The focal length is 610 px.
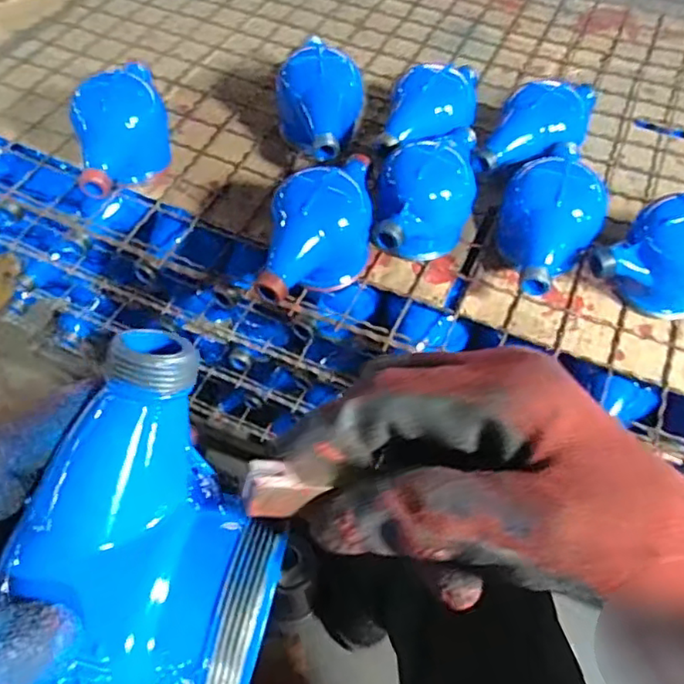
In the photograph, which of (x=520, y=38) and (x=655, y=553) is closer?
(x=655, y=553)

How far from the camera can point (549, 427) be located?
0.586ft

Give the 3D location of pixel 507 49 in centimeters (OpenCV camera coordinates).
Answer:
(20.9, -37.0, 77.2)

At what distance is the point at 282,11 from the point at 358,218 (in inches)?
17.64

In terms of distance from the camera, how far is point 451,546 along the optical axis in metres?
0.169

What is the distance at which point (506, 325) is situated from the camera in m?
0.520

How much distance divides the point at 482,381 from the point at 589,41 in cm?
77.7

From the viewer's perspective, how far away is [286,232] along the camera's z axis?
47.4 cm

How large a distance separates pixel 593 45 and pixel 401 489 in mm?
803

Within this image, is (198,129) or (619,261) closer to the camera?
(619,261)

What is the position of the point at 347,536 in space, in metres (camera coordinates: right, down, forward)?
(0.002, 0.055, 0.173)

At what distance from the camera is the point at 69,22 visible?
2.454 ft

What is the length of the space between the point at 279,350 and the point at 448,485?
1.436ft

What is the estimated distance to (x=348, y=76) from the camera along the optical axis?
58.5cm

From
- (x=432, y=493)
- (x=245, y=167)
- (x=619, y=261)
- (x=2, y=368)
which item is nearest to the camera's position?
(x=432, y=493)

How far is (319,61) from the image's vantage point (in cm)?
57.3

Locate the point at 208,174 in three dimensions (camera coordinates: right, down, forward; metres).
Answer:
(-0.133, -0.166, 0.608)

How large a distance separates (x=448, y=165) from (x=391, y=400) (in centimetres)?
36.8

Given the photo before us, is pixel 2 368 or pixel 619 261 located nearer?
pixel 619 261

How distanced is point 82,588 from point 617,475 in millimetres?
156

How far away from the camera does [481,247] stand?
0.573m

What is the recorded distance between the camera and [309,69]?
1.879ft

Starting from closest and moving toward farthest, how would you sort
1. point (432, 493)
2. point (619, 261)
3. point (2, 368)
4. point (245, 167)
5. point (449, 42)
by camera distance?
point (432, 493) < point (619, 261) < point (245, 167) < point (449, 42) < point (2, 368)
